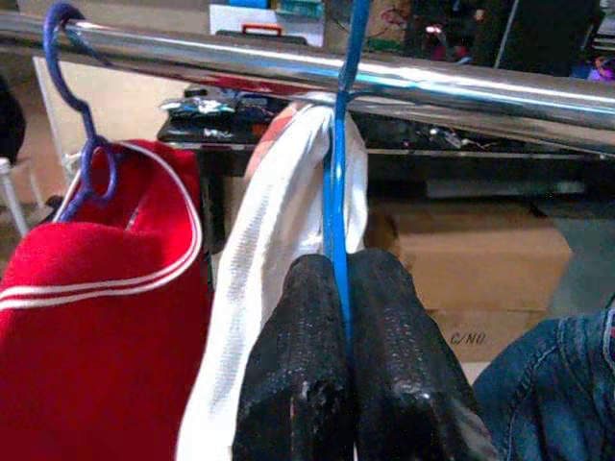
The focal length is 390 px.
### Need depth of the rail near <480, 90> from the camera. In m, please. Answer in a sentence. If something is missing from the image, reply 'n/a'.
The z-distance from the camera to the rail near <480, 90> is 0.135 meters.

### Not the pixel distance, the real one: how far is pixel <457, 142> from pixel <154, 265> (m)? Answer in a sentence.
The 3D distance between pixel <457, 142> and pixel <154, 265> comes to 0.752 meters.

